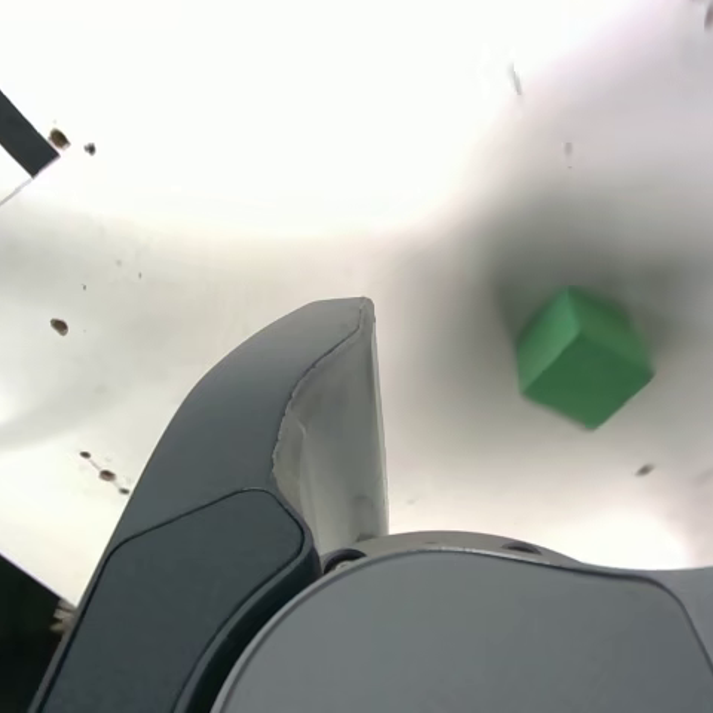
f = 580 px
Question: I need the width of the green cube at pixel (584, 363). Reply in plain English.
Answer: 5.5 cm or so.

